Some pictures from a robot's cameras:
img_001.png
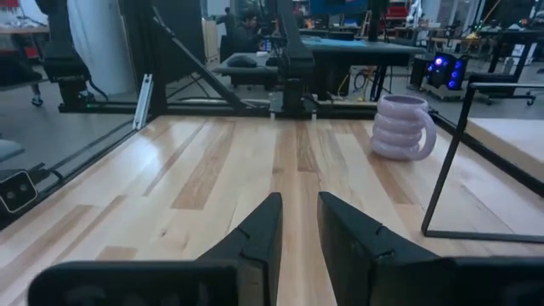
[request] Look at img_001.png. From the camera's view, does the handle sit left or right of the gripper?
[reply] right
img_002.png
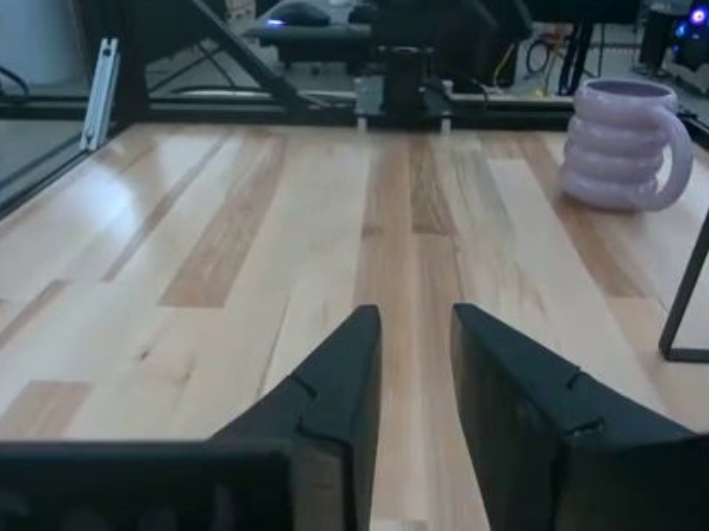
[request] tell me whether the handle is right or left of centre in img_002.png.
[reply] right
